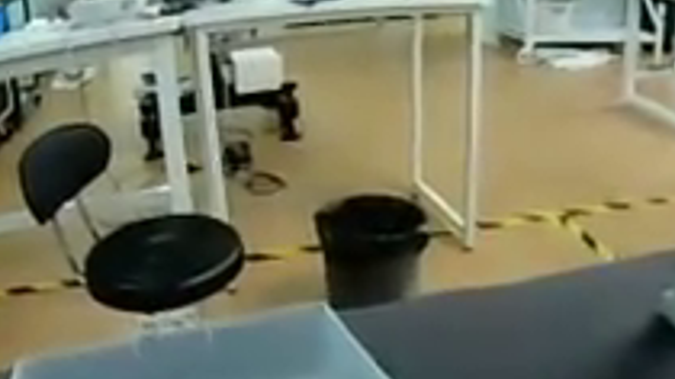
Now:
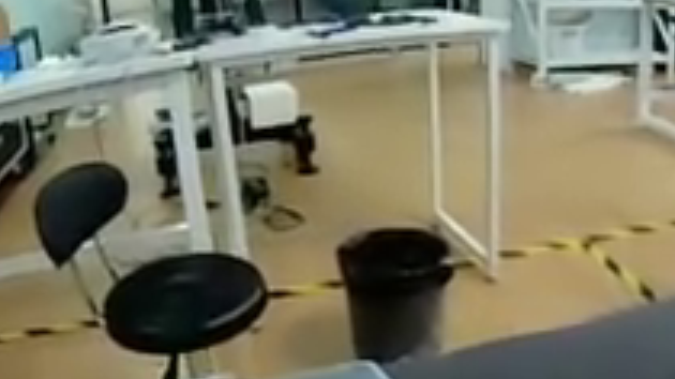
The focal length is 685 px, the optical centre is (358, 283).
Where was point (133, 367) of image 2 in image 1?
[112, 324]
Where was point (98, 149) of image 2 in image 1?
[82, 111]
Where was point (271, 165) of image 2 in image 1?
[255, 130]
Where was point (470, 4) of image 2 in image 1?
out of view
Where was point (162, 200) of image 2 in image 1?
[145, 163]
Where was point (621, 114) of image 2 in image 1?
[607, 92]
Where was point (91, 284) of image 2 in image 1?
[73, 243]
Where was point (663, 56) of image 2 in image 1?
[651, 36]
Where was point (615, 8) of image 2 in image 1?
out of view
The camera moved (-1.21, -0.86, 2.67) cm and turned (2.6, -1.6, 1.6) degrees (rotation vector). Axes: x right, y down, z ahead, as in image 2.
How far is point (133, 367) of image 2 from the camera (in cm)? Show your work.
In image 1: (112, 324)
Lens distortion: too large to triangulate
Depth ≈ 168.6 cm
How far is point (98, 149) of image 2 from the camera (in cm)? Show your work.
In image 1: (82, 111)
Lens distortion: too large to triangulate
Depth ≈ 362.1 cm
